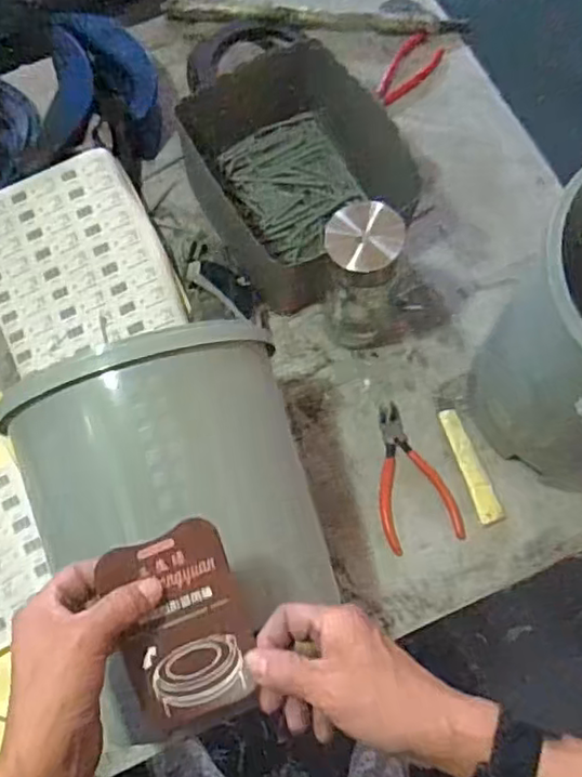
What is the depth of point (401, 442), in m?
0.70
